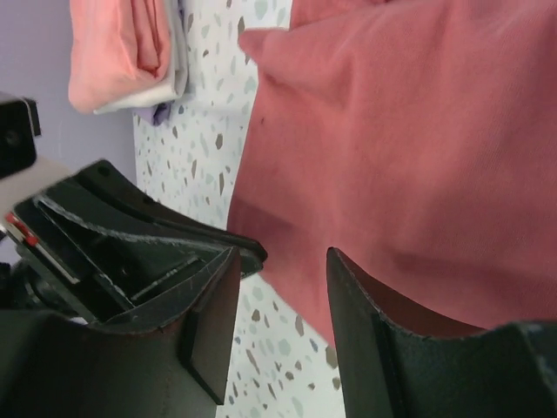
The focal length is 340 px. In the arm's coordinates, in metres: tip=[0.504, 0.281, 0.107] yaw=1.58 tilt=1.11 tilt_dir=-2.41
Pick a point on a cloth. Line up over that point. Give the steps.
Cloth: pixel (401, 148)
Where the gripper would land: (352, 241)
Error right in the picture ~ 0.031 m
Error up in the picture ~ 0.046 m
Picture right, in the arm's axes = (cos(yaw), sin(yaw)) = (cos(1.58), sin(1.58)) = (-0.009, 1.000)
Picture up, in the arm's axes = (-sin(yaw), cos(yaw)) = (-1.000, -0.009)
Move = error right * picture right + error up * picture up = 0.031 * (-0.009, 1.000) + 0.046 * (-1.000, -0.009) = (-0.046, 0.031) m
New position = tip + move = (0.504, 0.281) + (-0.046, 0.031) = (0.458, 0.312) m
Distance to move = sqrt((-0.046)**2 + 0.031**2) = 0.055 m
Lined up to begin with (within 0.02 m)? 0.055 >= 0.02, so no
